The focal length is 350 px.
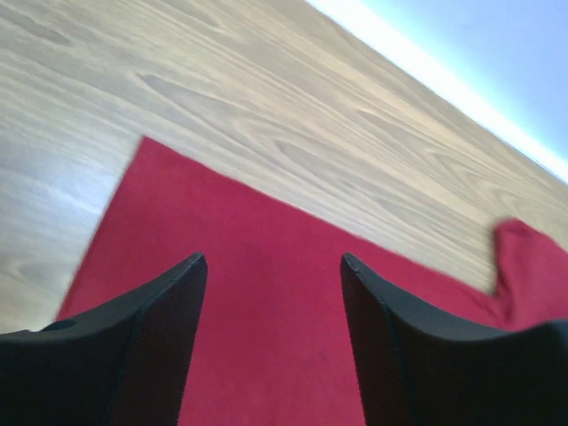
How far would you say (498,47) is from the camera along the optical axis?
32.0 centimetres

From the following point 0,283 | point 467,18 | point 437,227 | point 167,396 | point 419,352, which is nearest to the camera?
point 419,352

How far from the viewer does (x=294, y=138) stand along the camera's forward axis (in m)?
0.316

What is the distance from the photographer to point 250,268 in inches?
11.73

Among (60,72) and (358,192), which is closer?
(60,72)

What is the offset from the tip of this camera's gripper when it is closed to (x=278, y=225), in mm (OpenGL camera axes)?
(-1, 11, -158)

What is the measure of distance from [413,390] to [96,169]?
0.266 m

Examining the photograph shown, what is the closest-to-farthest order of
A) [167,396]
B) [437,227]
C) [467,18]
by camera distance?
[167,396] < [467,18] < [437,227]

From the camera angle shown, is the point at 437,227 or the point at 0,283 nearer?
the point at 0,283

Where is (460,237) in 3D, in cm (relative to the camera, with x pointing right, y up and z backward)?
(19.0, -2.2, -37.7)

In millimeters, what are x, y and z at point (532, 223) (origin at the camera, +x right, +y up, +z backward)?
(296, -7, -415)

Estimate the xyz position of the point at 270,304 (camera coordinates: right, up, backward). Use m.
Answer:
(-0.014, -0.076, -0.302)

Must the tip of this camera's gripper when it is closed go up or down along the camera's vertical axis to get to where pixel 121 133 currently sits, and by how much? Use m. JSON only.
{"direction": "up", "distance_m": 0.084}

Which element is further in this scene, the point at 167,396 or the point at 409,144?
the point at 409,144

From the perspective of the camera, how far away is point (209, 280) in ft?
0.938

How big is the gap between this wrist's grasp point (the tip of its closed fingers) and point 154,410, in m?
0.071

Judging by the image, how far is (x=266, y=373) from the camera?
0.298 m

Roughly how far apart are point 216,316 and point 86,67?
21.9cm

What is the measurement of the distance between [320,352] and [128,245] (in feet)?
0.626

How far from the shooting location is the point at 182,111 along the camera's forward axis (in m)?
0.284

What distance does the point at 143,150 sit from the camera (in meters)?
0.272

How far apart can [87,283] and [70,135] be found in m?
0.111

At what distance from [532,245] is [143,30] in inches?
17.97

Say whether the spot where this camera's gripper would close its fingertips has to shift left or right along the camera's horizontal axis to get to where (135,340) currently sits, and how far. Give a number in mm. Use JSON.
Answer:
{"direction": "left", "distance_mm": 29}

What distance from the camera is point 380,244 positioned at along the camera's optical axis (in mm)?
342

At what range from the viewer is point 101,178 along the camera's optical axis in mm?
262

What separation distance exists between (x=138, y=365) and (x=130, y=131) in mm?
229
